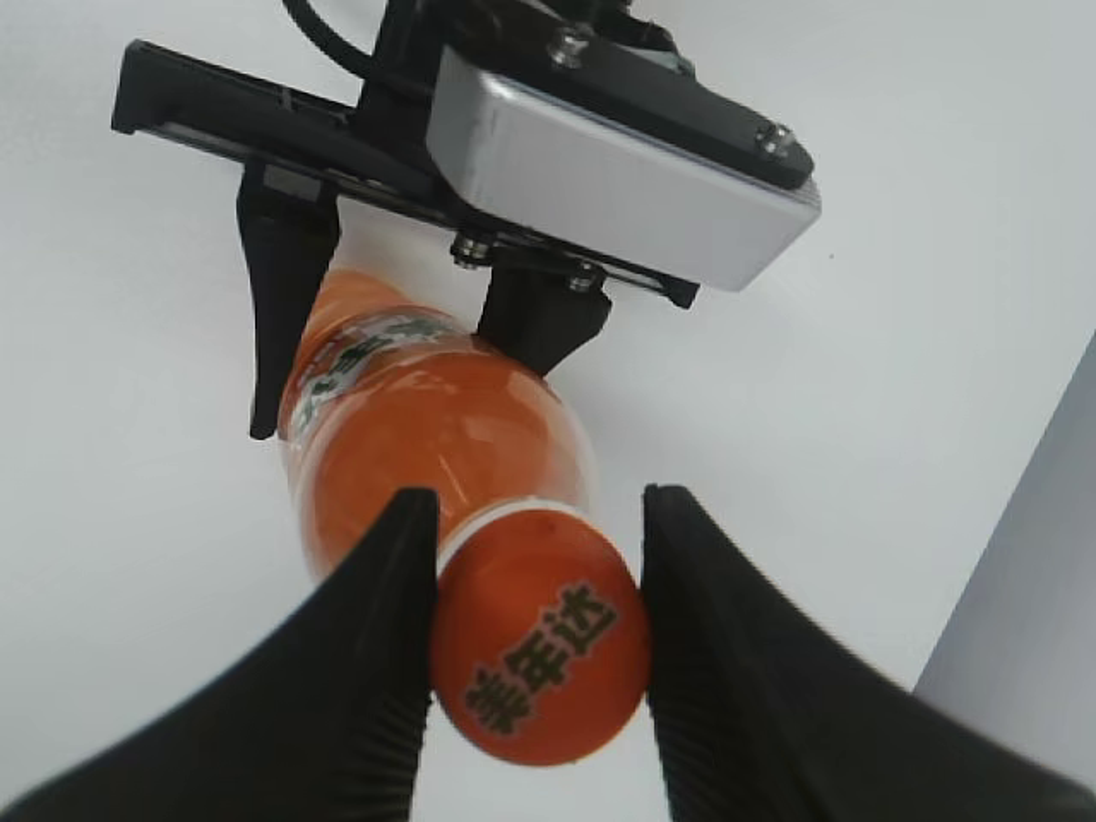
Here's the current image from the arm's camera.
For the orange cap, the width is 27 millimeters.
The straight-line distance between the orange cap located at (542, 637) and the label located at (339, 363) is 110 millimeters.
The z-distance from the camera to the label located at (339, 363) is 195 millimeters.
